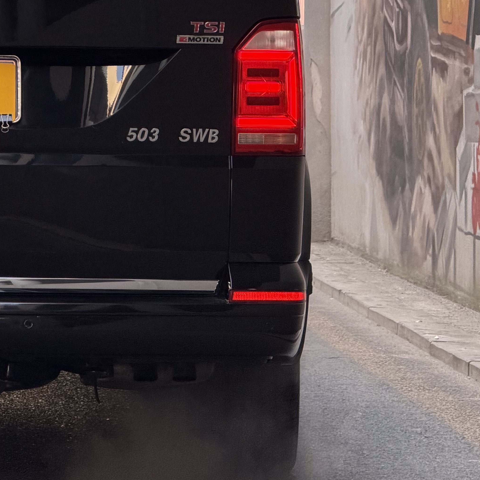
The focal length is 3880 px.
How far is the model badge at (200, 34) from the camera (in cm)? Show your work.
Endpoints: (176, 36), (224, 36)
True size ≈ 10.8 cm
Apparent size = 224 − 176 = 48 px
Depth = focal length × true size ÷ apparent size = 3880 × 10.8 ÷ 48 = 873.0 cm
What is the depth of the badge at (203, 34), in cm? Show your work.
Endpoints: (176, 35), (224, 35)
True size ≈ 10.8 cm
Apparent size = 224 − 176 = 48 px
Depth = focal length × true size ÷ apparent size = 3880 × 10.8 ÷ 48 = 873.0 cm
